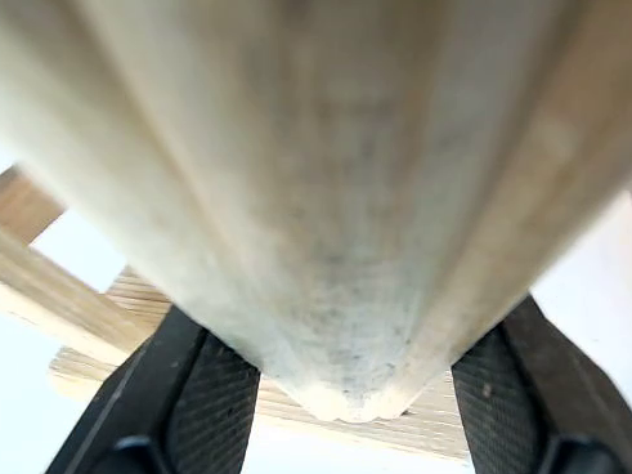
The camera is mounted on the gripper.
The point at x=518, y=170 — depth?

about 1.7 inches

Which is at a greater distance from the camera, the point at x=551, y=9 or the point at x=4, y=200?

the point at x=4, y=200

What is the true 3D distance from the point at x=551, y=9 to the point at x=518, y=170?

about 0.6 inches

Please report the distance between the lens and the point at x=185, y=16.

about 1.3 inches

